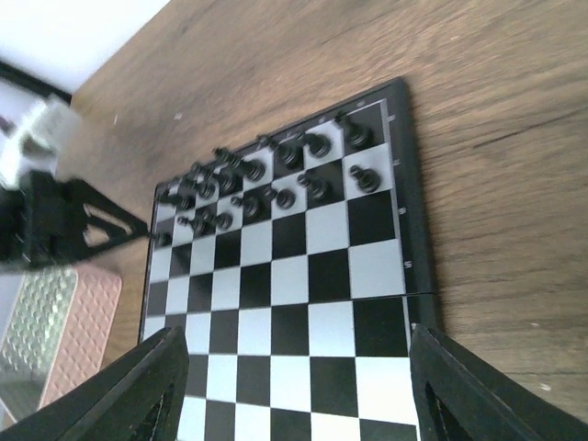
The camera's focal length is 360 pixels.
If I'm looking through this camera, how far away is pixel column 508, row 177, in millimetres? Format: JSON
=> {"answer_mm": 195}
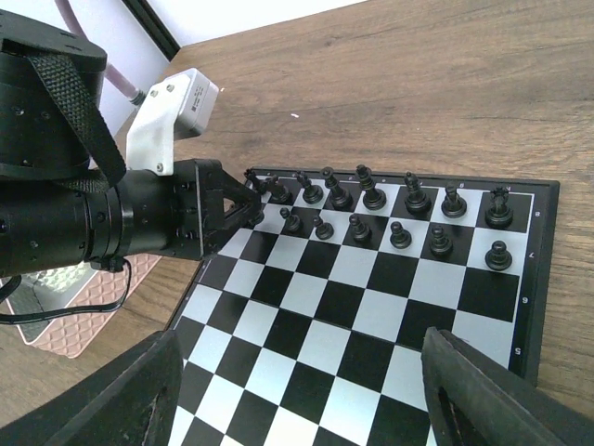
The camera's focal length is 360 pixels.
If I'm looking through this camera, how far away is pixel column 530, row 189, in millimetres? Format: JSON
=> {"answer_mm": 256}
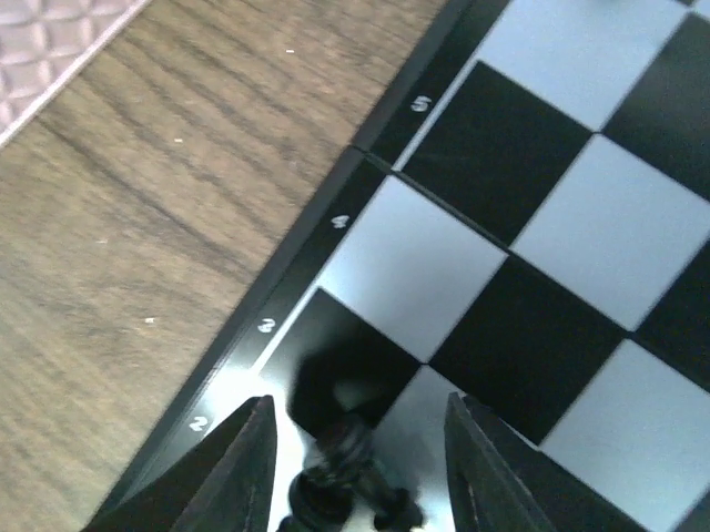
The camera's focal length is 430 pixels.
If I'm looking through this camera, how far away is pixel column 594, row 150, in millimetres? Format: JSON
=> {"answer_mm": 96}
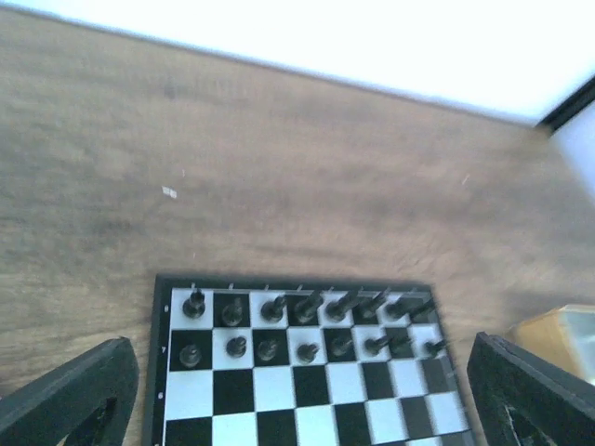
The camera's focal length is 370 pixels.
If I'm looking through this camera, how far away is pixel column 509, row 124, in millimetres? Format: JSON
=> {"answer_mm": 700}
